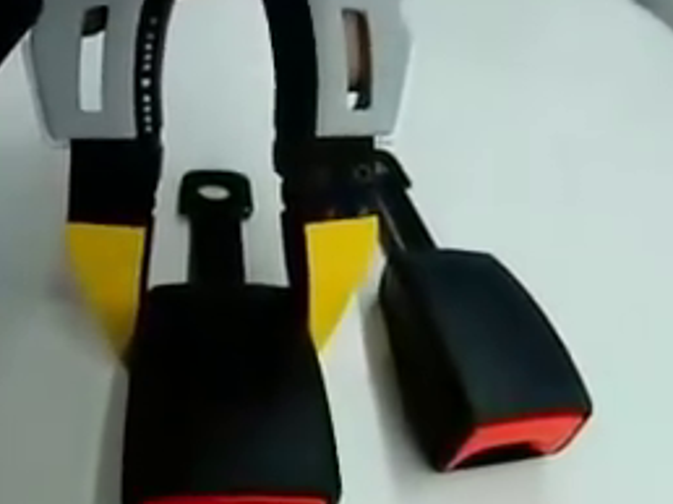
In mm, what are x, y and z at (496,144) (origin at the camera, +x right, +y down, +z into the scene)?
(98, -68, 327)

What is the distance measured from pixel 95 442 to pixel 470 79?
35.7 centimetres

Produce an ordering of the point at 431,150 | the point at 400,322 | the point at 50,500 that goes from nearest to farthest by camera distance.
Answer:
1. the point at 50,500
2. the point at 400,322
3. the point at 431,150

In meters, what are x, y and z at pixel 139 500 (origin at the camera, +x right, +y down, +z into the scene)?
(-0.044, 0.055, 0.110)

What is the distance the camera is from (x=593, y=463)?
0.599 ft

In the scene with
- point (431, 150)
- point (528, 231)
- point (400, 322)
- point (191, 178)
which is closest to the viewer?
point (400, 322)

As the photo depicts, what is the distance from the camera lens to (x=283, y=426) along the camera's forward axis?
0.130 meters

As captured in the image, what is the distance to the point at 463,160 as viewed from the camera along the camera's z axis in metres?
0.302

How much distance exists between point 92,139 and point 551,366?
0.147m

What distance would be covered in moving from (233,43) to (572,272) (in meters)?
0.251

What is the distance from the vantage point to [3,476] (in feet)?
0.421

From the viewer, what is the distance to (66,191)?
21.8cm

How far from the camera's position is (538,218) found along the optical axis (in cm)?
28.2

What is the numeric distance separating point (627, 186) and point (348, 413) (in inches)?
11.34

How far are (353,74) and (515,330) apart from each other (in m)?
0.091

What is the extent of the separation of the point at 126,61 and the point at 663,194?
381 millimetres

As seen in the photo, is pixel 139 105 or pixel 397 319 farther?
pixel 397 319

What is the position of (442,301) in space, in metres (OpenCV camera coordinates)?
(0.034, 0.015, 0.176)

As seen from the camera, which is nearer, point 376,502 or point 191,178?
point 376,502

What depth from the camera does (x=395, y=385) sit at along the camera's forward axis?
18.3cm

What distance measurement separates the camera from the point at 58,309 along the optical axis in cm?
17.5

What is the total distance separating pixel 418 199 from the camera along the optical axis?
0.864ft

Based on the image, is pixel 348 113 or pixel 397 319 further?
pixel 397 319
